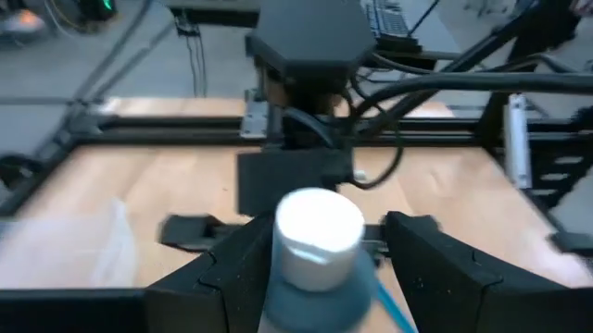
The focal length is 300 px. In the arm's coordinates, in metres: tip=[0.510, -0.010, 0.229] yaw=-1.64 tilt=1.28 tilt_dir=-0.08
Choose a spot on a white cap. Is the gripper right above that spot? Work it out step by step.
White cap: pixel (320, 220)
Spot straight below the gripper: (326, 221)
Offset right in the image ≈ -0.004 m
Offset up in the image ≈ -0.012 m
Image right, in the arm's axes = (cos(yaw), sin(yaw)) = (cos(-1.64), sin(-1.64)) = (-0.069, -0.998)
Image up, in the arm's axes = (-sin(yaw), cos(yaw)) = (0.998, -0.069)
Move = offset right · image right + offset up · image up = -0.004 · (-0.069, -0.998) + (-0.012) · (0.998, -0.069) = (-0.012, 0.005) m
Goal = tip + move = (0.510, -0.010) + (-0.012, 0.005) = (0.498, -0.005) m
Length of the move = √((-0.012)² + 0.005²) = 0.013 m
Lined up (within 0.02 m)? 0.013 < 0.02, so yes
